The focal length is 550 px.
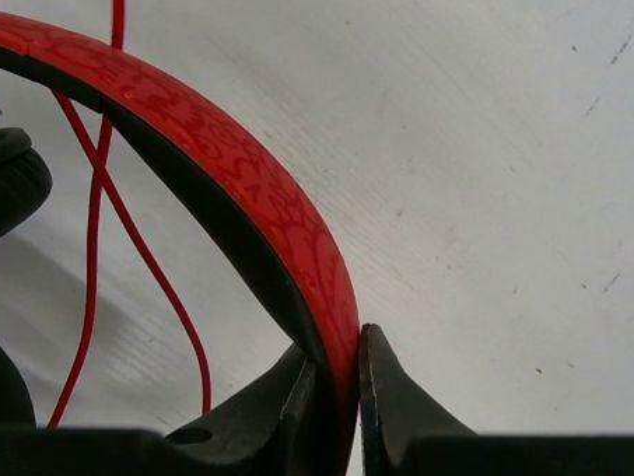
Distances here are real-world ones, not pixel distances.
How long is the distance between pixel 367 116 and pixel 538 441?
0.854ft

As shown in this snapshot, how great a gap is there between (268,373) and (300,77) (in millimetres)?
197

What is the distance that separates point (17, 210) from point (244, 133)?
2.51 inches

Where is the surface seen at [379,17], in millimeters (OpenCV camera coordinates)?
(32, -110, 279)

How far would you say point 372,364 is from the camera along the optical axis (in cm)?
11.3

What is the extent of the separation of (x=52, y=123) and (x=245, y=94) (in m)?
0.086

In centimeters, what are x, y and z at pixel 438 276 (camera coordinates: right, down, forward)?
(6.7, 2.1, 29.5)

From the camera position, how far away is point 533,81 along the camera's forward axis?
29.6cm

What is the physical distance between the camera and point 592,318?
0.314 meters

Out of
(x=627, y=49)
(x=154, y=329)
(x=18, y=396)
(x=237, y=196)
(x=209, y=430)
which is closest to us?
(x=209, y=430)

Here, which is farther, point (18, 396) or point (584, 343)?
point (584, 343)

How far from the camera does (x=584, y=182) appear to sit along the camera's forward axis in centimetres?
30.6

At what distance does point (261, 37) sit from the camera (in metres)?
0.270

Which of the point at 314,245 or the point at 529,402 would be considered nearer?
the point at 314,245

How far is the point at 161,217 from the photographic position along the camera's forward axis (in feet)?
0.879

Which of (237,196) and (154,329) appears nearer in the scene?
(237,196)

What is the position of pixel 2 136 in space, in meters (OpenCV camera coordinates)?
(-0.078, -0.025, 0.144)

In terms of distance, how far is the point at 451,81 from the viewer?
0.288m

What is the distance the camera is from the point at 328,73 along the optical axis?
27.7cm

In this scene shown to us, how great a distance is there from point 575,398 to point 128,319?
259 mm

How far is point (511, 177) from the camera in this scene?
0.298m

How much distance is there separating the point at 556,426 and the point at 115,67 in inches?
12.25

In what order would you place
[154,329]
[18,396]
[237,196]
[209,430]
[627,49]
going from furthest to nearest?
1. [627,49]
2. [154,329]
3. [18,396]
4. [237,196]
5. [209,430]
